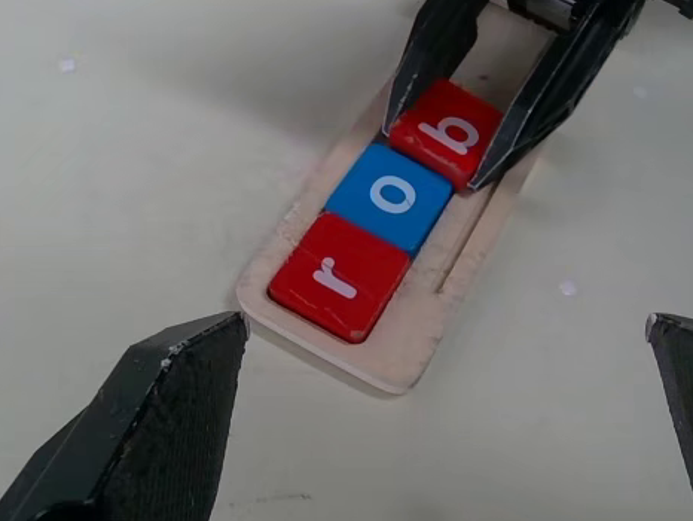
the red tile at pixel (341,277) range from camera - 6.9 in
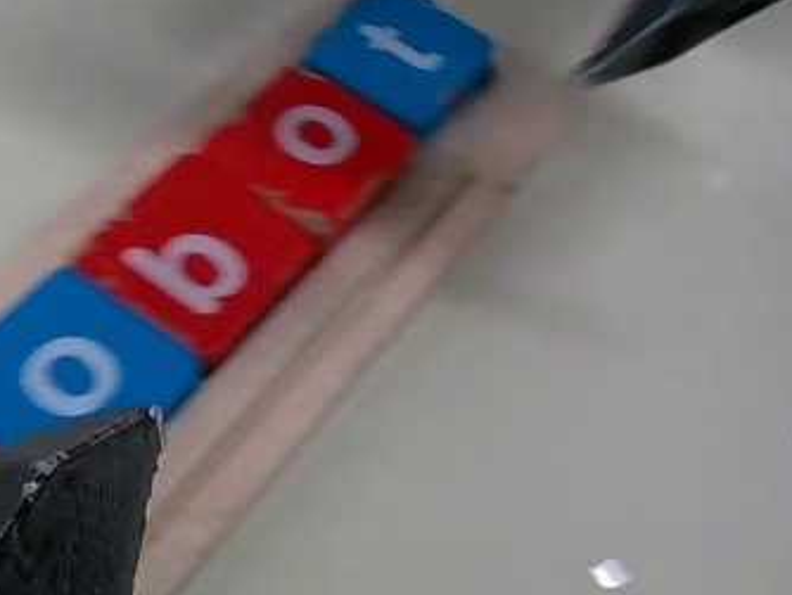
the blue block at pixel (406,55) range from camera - 7.9 in
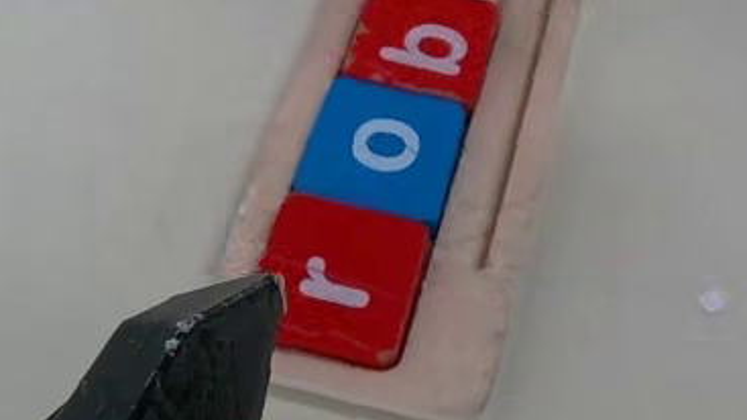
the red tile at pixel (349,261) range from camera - 6.5 in
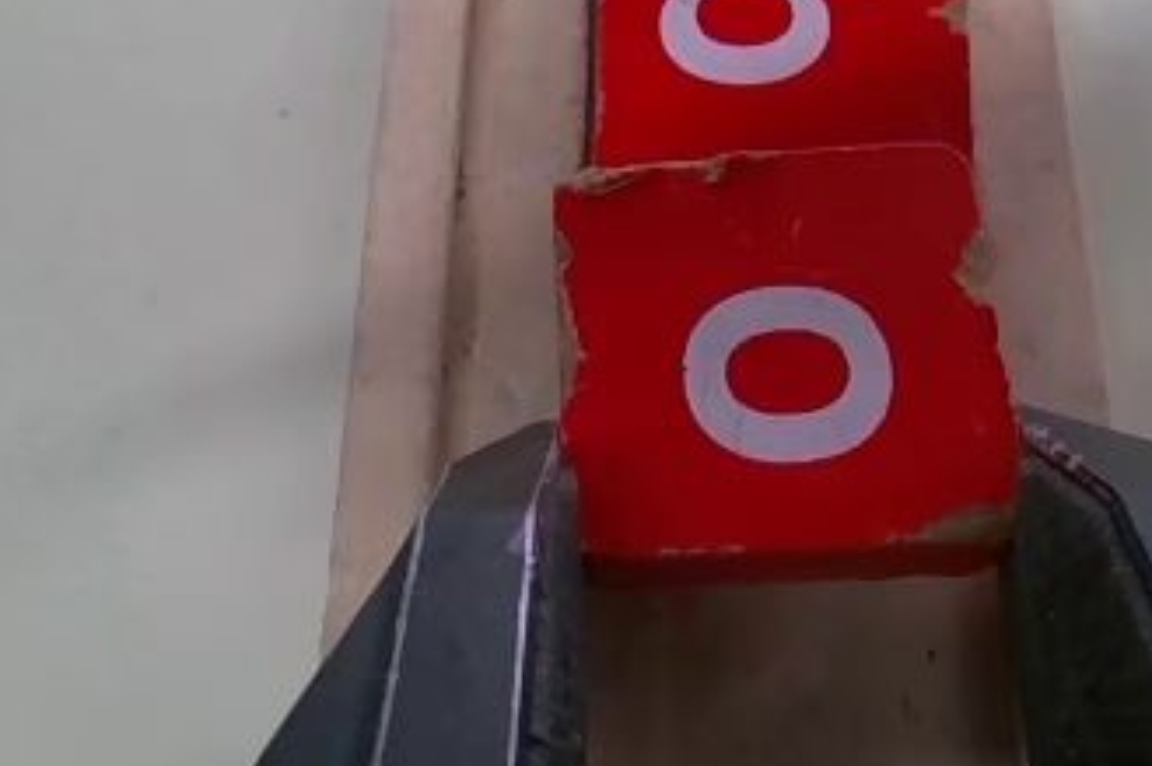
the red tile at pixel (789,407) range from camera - 3.6 in
